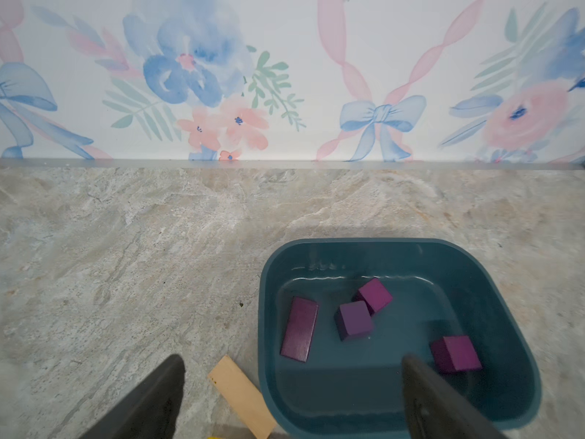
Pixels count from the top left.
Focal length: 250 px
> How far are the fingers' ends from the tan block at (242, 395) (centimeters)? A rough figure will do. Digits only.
17
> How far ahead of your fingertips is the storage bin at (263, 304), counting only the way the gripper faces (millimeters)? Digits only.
105
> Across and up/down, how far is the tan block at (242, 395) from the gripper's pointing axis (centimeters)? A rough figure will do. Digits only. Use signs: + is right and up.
-5, -15
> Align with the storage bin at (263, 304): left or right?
left
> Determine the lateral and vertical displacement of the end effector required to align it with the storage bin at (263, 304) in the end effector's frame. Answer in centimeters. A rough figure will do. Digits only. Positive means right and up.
-3, -7
